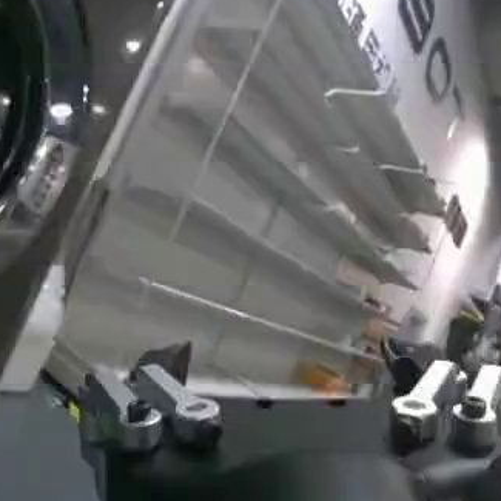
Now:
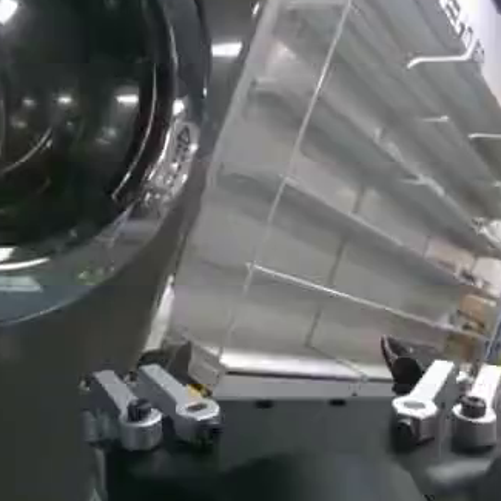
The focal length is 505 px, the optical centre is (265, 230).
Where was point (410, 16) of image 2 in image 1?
[328, 48]
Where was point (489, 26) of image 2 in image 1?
[405, 66]
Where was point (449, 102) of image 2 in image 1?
[362, 133]
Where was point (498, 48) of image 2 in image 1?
[412, 87]
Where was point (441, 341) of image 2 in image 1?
[345, 363]
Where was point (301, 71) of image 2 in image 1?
[216, 91]
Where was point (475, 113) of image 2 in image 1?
[386, 146]
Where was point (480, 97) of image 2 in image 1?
[391, 131]
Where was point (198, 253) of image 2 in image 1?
[96, 266]
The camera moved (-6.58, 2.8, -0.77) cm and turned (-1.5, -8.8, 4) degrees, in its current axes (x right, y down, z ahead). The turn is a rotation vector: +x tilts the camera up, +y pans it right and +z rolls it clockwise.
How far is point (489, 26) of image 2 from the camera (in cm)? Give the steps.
In image 1: (405, 66)
Lens distortion: small
Without the rotation = (405, 66) rotated by (1.5, 8.8, -4) degrees = (481, 29)
Disparity in x = 481 − 489 = -8 px, too small to triangulate
Depth by eye ≈ 312.6 cm
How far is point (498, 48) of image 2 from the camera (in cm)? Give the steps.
In image 1: (412, 87)
Lens distortion: small
Without the rotation = (412, 87) rotated by (1.5, 8.8, -4) degrees = (491, 50)
Disparity in x = 491 − 498 = -7 px, too small to triangulate
Depth by eye ≈ 329.1 cm
